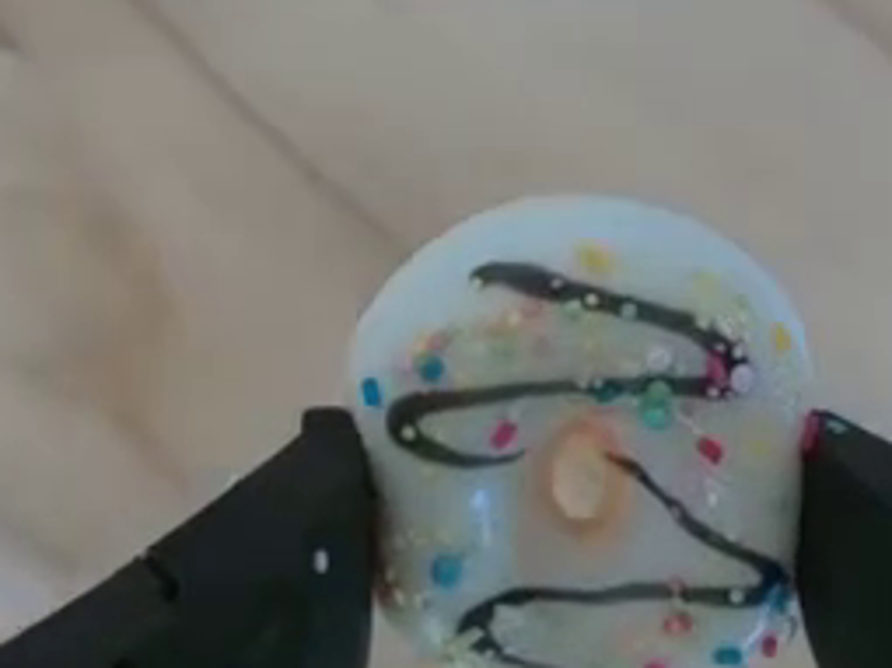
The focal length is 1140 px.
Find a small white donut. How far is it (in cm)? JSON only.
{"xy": [582, 354], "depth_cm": 9.6}
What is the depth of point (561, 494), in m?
0.097
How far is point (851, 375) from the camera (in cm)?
15.6
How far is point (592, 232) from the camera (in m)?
0.101
